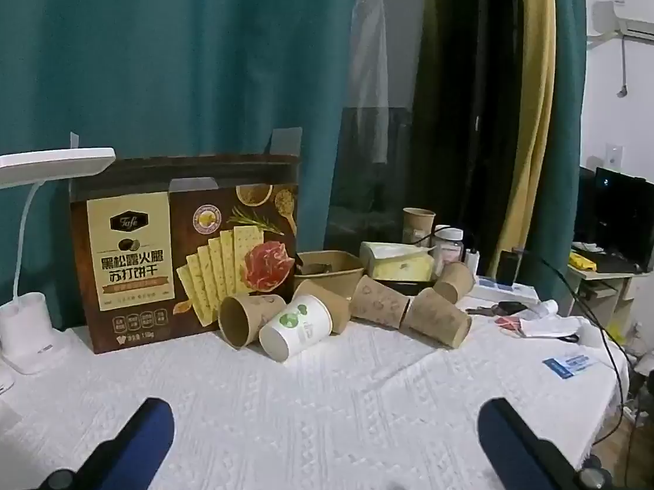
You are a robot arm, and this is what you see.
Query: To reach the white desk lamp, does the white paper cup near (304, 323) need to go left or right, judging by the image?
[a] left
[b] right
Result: [a]
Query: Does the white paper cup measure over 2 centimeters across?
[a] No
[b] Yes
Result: [b]
